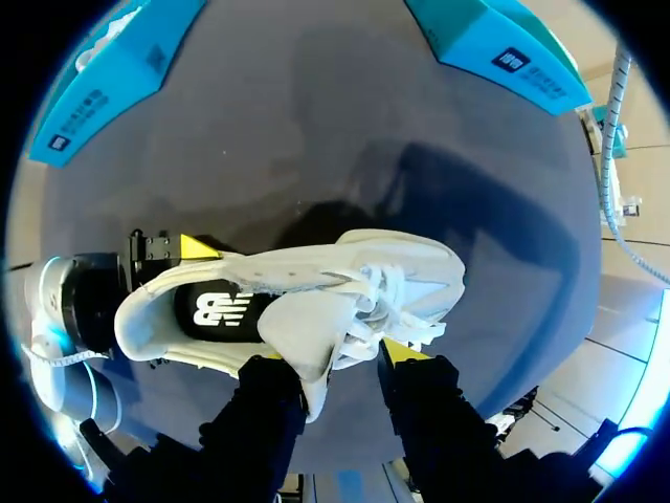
distance from camera to the raised white tongue @ (297,335): 9.9 centimeters
the dark insole @ (224,309) depth (from camera): 16.2 centimeters
greater camera distance (the spot at pixel (384,115), the spot at pixel (484,331)): The spot at pixel (484,331)
the spot at pixel (399,441) vs the spot at pixel (400,329) nearer camera: The spot at pixel (400,329)
